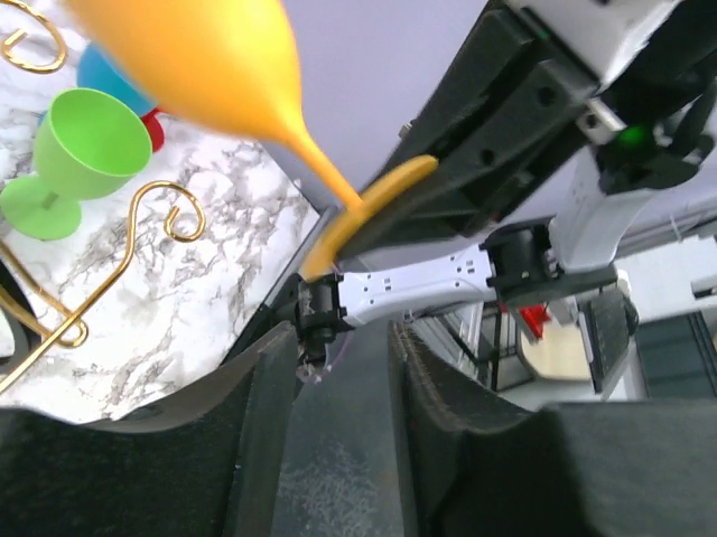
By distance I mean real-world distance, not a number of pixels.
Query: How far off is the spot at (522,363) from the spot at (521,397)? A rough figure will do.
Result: Approximately 331 mm.
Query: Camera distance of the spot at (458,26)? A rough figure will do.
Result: Approximately 601 mm.
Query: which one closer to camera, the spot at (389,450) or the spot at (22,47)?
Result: The spot at (22,47).
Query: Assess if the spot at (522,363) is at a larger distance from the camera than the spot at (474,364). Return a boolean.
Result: True
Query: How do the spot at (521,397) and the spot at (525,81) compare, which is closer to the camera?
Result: The spot at (525,81).
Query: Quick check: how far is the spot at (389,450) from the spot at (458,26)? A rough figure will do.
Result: Approximately 687 mm.
